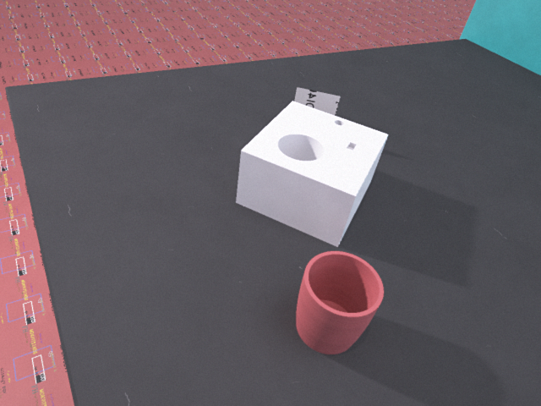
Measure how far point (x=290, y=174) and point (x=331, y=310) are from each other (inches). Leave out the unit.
4

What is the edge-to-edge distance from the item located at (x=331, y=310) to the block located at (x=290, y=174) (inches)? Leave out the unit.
2

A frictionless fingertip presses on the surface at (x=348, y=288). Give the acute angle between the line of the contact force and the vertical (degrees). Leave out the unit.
86

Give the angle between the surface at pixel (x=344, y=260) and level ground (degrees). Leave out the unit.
89

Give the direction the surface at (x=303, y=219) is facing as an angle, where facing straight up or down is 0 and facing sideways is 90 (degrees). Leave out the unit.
90

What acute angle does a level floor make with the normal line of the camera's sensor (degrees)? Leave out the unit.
41

